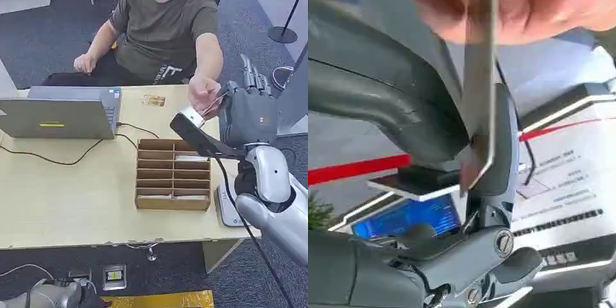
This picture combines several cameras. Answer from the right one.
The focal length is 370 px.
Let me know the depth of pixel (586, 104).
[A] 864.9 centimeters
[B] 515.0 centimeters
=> B
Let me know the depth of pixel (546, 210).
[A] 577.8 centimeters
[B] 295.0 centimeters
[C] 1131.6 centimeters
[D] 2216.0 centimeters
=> A
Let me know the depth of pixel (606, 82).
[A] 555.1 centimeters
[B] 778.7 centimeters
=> A
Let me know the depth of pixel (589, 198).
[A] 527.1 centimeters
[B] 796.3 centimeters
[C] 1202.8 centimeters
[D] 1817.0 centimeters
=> A
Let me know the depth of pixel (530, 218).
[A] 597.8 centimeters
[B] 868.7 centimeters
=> A
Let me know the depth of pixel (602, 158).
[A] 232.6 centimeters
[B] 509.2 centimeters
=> B
